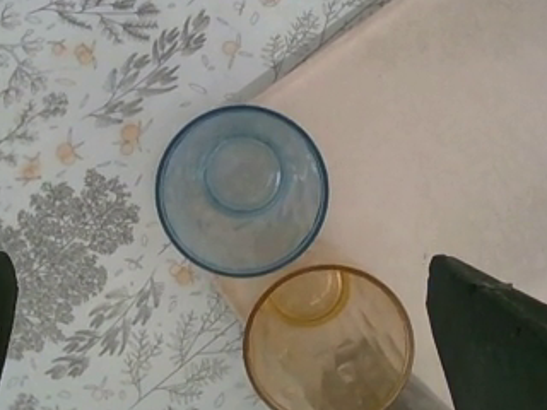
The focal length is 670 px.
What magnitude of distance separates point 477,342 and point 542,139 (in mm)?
380

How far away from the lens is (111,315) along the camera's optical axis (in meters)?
0.47

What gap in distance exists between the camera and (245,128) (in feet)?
1.07

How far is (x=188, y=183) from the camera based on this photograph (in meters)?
0.33

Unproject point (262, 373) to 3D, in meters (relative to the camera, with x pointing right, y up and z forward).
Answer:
(-0.006, -0.084, 0.339)

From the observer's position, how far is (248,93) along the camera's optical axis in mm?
457

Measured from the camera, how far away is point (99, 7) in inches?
17.54

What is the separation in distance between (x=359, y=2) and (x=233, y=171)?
0.19 m

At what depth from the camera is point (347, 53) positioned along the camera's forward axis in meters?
0.45

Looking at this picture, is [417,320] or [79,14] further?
[417,320]

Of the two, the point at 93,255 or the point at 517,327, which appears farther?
the point at 93,255

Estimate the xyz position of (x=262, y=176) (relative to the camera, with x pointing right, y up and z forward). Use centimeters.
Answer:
(-0.6, 1.4, 32.9)

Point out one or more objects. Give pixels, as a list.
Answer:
- blue glass (241,188)

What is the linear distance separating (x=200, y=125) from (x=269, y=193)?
47mm

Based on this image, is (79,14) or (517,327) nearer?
(517,327)

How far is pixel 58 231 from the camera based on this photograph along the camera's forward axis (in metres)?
0.46

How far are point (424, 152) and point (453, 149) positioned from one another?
2.0cm

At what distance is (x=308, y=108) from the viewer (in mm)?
456
